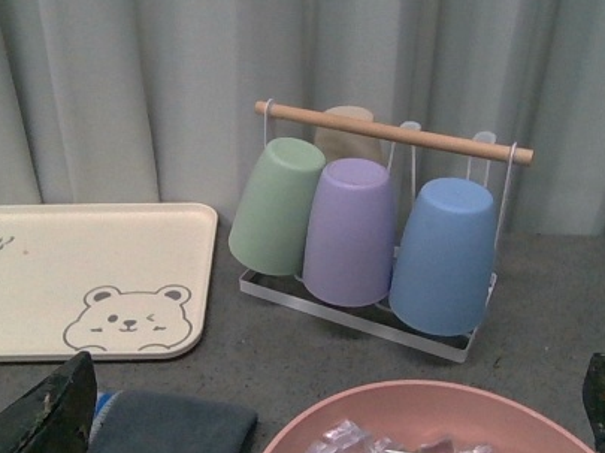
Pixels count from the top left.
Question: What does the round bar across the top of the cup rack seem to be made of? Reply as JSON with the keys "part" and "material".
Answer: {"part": "top bar", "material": "wood"}

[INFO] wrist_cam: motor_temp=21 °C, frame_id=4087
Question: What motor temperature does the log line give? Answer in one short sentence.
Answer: The motor temperature is 21 °C.

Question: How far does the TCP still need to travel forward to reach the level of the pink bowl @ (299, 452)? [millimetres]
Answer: 149 mm.

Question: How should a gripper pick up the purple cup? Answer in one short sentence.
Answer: Hold it gently around its sides and lift it clear of the rack without knocking the cups next to it.

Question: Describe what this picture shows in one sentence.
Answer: Pastel cups hang upside down on a rack on a dark grey surface, with a cream bear-print tray, a folded dark cloth and a pink bowl nearby, and a pale curtain behind.

